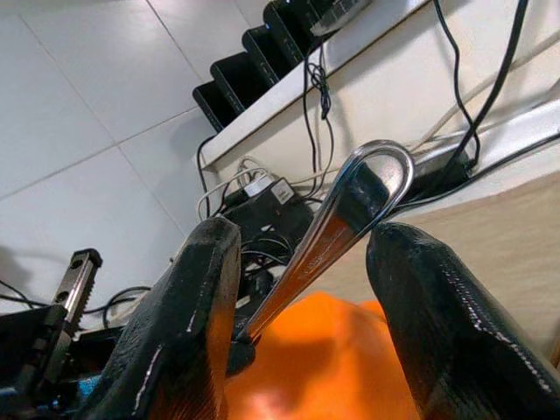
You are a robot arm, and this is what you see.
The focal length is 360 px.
How far does the spot at 189,58 lie from the point of view of this shot, in cm? No need to be exact. Format: JSON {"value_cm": 86}
The spot at 309,265 — depth, in cm? No need to be exact. Format: JSON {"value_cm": 11}
Can you see whether the spot at 63,319 or the spot at 297,165 is farther from the camera? Format: JSON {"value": "spot at 297,165"}
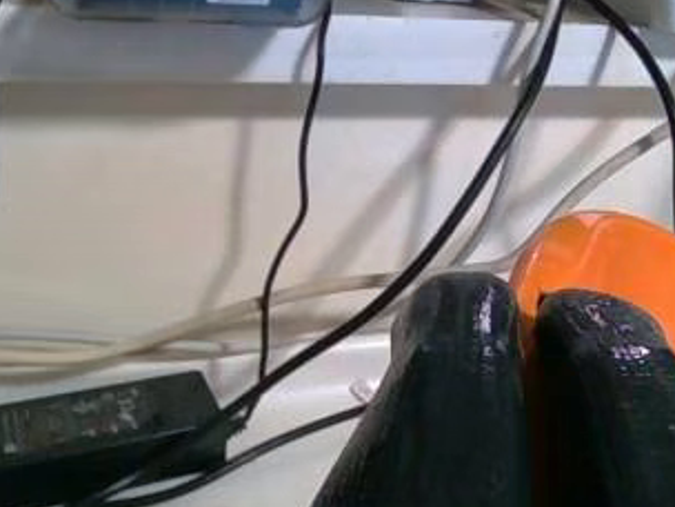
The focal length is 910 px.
How far does the spot at 287,61 lie from the point of view of this shot, in cm? No need to be exact. Format: JSON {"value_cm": 46}
The spot at 551,321 — depth, in cm? No need to be exact. Format: JSON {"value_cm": 9}
Can you see whether the spot at 232,381 or the spot at 653,494 is farther from the camera? Format: JSON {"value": "spot at 232,381"}
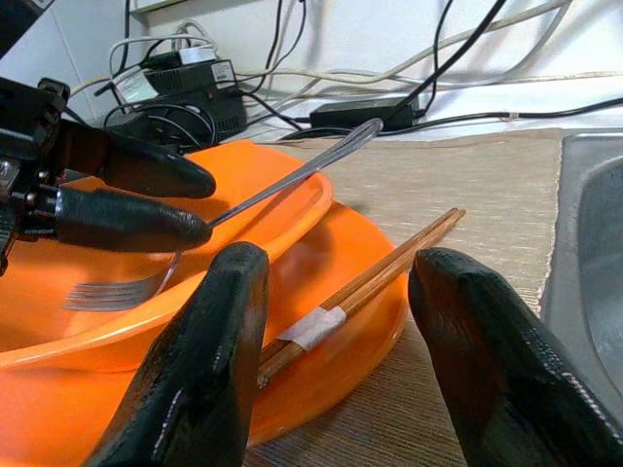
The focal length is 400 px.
How far does the spot at 467,194 lie from the point of view of this shot, in cm? No need to be exact. Format: JSON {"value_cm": 27}
The spot at 421,162 — depth, in cm? No need to be exact. Format: JSON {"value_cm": 35}
Can you see whether the spot at 262,130 or the spot at 507,197 is farther from the camera? Format: JSON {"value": "spot at 262,130"}
